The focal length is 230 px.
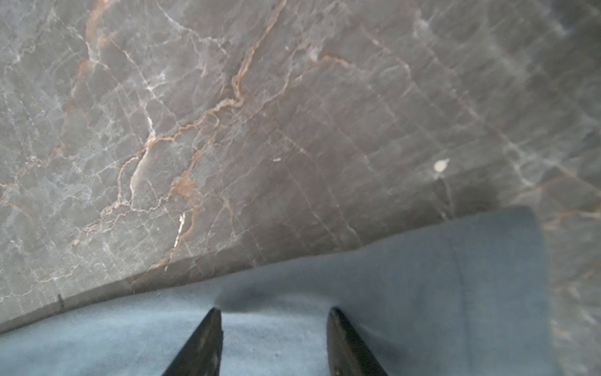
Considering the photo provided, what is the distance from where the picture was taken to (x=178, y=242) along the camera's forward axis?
0.361 ft

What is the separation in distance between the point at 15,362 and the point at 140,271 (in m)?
0.148

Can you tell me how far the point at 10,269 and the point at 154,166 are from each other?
151 millimetres

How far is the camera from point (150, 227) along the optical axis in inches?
4.42

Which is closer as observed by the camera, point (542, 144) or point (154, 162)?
point (542, 144)

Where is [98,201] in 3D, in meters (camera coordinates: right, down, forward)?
(-0.114, 0.007, 0.117)

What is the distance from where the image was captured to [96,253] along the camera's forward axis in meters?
0.122

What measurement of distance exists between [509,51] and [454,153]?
0.031 meters

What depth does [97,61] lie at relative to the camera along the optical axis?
0.106m

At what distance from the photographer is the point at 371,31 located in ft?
0.274

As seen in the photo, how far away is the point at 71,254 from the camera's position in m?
0.127

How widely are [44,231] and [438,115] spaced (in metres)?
0.219

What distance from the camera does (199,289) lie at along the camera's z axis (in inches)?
4.31

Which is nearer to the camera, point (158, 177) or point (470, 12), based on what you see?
point (470, 12)

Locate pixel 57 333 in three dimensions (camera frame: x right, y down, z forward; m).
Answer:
(-0.159, 0.089, 0.133)

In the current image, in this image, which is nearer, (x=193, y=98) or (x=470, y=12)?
(x=470, y=12)

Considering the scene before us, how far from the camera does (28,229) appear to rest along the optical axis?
0.432ft

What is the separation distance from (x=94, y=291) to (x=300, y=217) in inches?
5.38

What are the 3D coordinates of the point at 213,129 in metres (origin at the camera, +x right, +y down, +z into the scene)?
(-0.039, -0.024, 0.099)

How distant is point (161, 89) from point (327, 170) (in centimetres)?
8.4

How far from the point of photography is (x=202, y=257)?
108 mm
